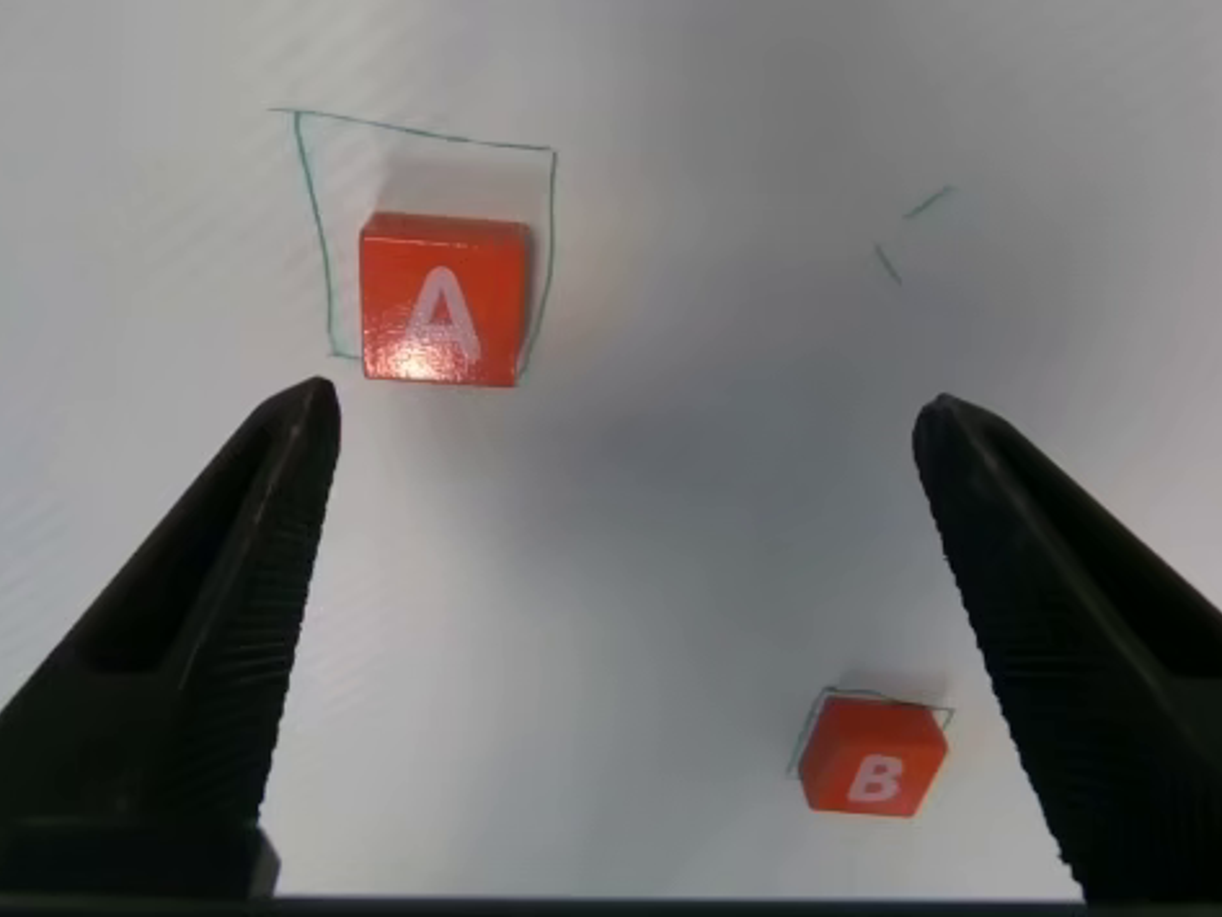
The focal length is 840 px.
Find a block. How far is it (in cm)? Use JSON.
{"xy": [443, 262], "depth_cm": 15.1}
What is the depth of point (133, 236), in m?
0.16
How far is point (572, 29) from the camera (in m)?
0.15
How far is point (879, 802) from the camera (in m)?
0.23
